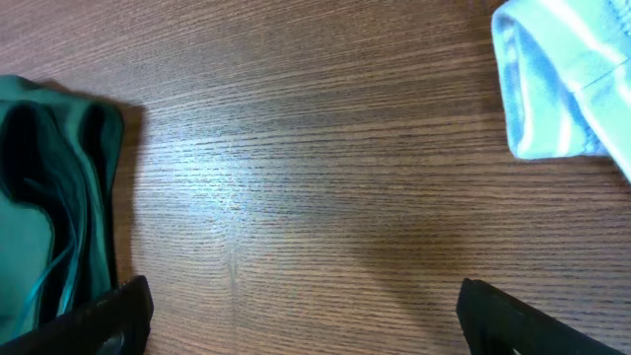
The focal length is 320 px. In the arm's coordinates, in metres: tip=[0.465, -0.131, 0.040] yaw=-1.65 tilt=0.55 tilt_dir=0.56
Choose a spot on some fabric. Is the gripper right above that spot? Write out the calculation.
Fabric: pixel (562, 38)
Spot straight below the gripper: (351, 256)
Gap right in the image ≈ 0.067 m
Gap up in the image ≈ 0.075 m
Image right, in the arm's axes = (cos(yaw), sin(yaw)) = (cos(-1.65), sin(-1.65)) = (-0.079, -0.997)
Image up, in the arm's axes = (-sin(yaw), cos(yaw)) = (0.997, -0.079)
Move = gap right × image right + gap up × image up = 0.067 × (-0.079, -0.997) + 0.075 × (0.997, -0.079) = (0.069, -0.073) m
Goal = tip + move = (0.465, -0.131) + (0.069, -0.073) = (0.534, -0.204) m
Distance to move = √(0.069² + (-0.073)²) = 0.100 m
Lined up (within 0.02 m)? 0.100 ≥ 0.02, so no
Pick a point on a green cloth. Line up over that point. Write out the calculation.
Green cloth: pixel (60, 127)
Spot straight below the gripper: (351, 256)
Gap right in the image ≈ -0.161 m
Gap up in the image ≈ 0.061 m
Image right, in the arm's axes = (cos(yaw), sin(yaw)) = (cos(-1.65), sin(-1.65)) = (-0.079, -0.997)
Image up, in the arm's axes = (-sin(yaw), cos(yaw)) = (0.997, -0.079)
Move = gap right × image right + gap up × image up = -0.161 × (-0.079, -0.997) + 0.061 × (0.997, -0.079) = (0.074, 0.156) m
Goal = tip + move = (0.465, -0.131) + (0.074, 0.156) = (0.539, 0.025) m
Distance to move = √(0.074² + 0.156²) = 0.173 m
Lined up before moving (within 0.02 m)? 0.173 ≥ 0.02, so no
